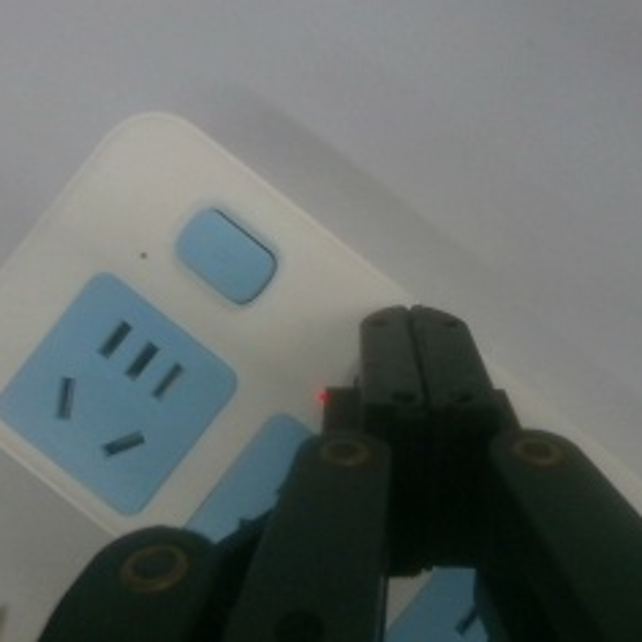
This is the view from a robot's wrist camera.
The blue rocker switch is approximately 1.1 centimeters in width.
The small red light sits 10.7 centimeters from the camera.
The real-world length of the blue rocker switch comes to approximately 1.8 centimeters.
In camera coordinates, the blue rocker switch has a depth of 10.5 centimeters.
